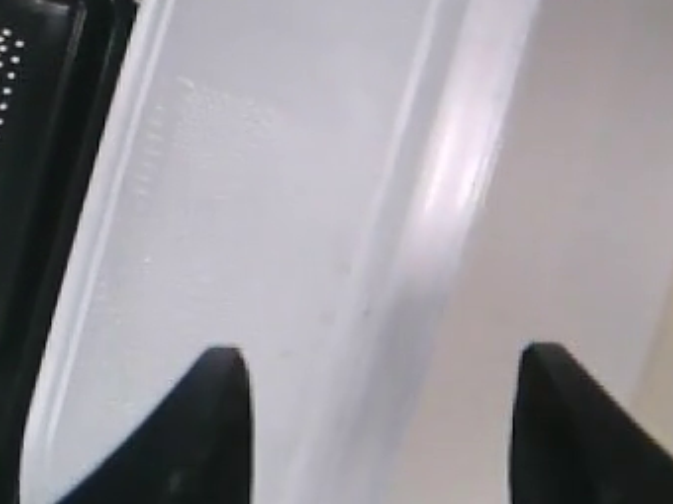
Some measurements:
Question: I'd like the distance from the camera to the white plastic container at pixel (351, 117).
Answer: Around 0.165 meters

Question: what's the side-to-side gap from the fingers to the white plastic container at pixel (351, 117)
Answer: Left by 0.005 meters

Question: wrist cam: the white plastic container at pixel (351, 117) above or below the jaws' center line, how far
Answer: Up by 0.020 meters

